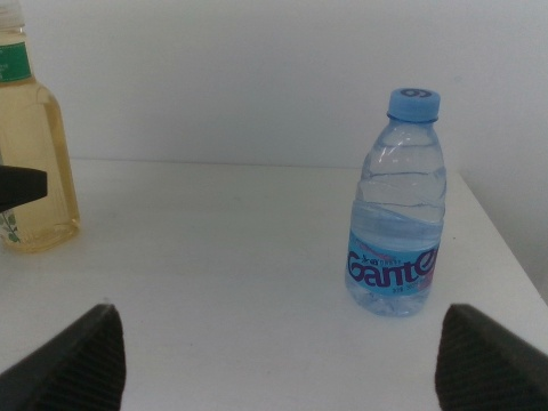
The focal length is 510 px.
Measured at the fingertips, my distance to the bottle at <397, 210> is 25 centimetres.
